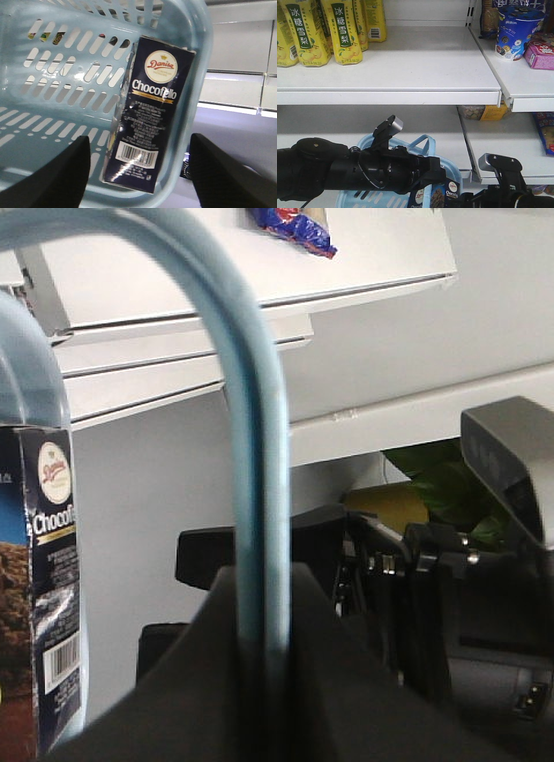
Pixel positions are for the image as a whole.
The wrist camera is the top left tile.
I need the distance between the fingertips and the barcode at (136, 155).
3.5 centimeters.

How much lateral travel brings the tool tip in line with the Danisa logo at (161, 65)?
Right: 1.4 centimeters.

How far does the arm still need to advance before the fingertips are even with the Danisa logo at (161, 65)?
3.4 centimeters.

To aim straight at the Danisa logo at (161, 65), how far up or down in the tool frame should the gripper travel?
Up: 4.1 centimeters.

